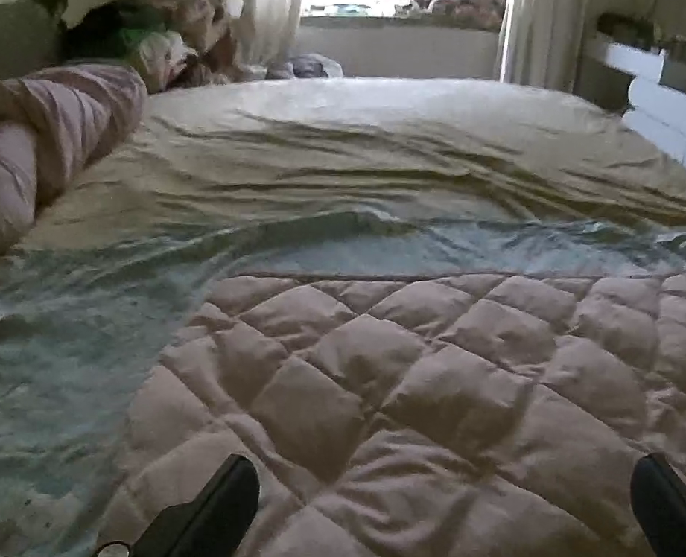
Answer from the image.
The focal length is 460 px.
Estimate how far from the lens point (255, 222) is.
64.9 cm
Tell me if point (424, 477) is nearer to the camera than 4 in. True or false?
false
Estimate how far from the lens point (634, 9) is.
214.8 cm
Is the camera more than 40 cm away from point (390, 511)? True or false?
false
